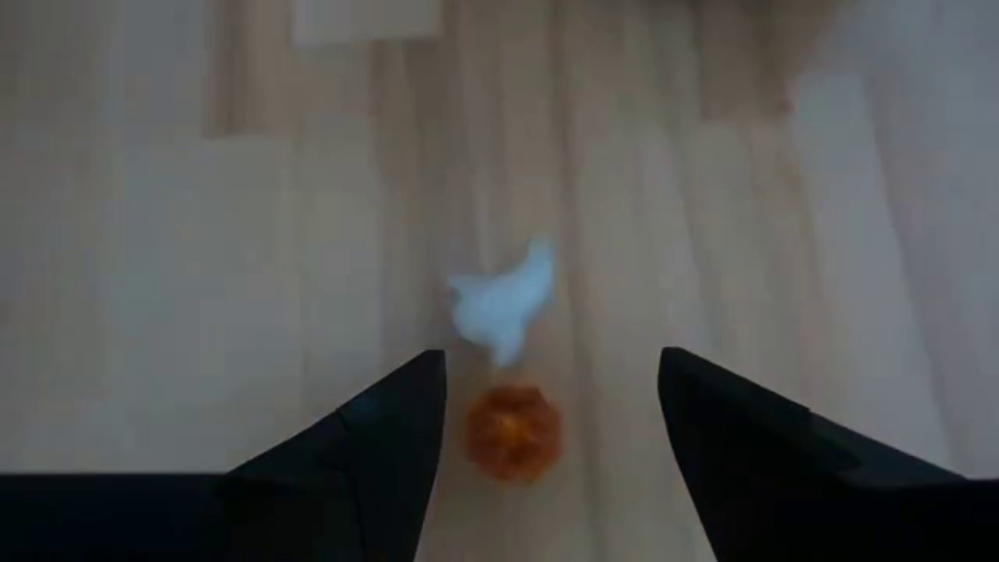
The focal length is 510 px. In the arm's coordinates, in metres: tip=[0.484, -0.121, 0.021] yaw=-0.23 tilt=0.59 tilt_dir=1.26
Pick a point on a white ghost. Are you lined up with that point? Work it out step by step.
White ghost: at (501, 302)
Going straight down, the gripper lands at: (537, 374)
Error right in the image ~ -0.010 m
Error up in the image ~ 0.017 m
Image right, in the arm's axes = (cos(yaw), sin(yaw)) = (cos(-0.23), sin(-0.23)) = (0.974, -0.228)
Image up, in the arm's axes = (-sin(yaw), cos(yaw)) = (0.228, 0.974)
Move = error right * image right + error up * image up = -0.010 * (0.974, -0.228) + 0.017 * (0.228, 0.974) = (-0.006, 0.019) m
New position = tip + move = (0.484, -0.121) + (-0.006, 0.019) = (0.478, -0.102) m
Distance to move = sqrt((-0.006)**2 + 0.019**2) = 0.01992 m
Lined up (within 0.02 m)? 0.01992 < 0.02, so yes
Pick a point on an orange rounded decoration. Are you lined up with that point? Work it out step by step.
Orange rounded decoration: at (515, 422)
Going straight down, the gripper lands at: (537, 374)
Error right in the image ~ -0.006 m
Error up in the image ~ -0.012 m
Image right, in the arm's axes = (cos(yaw), sin(yaw)) = (cos(-0.23), sin(-0.23)) = (0.974, -0.228)
Image up, in the arm's axes = (-sin(yaw), cos(yaw)) = (0.228, 0.974)
Move = error right * image right + error up * image up = -0.006 * (0.974, -0.228) + (-0.012) * (0.228, 0.974) = (-0.009, -0.010) m
New position = tip + move = (0.484, -0.121) + (-0.009, -0.010) = (0.475, -0.131) m
Distance to move = sqrt((-0.009)**2 + (-0.010)**2) = 0.013 m
Lined up (within 0.02 m)? 0.013 < 0.02, so yes
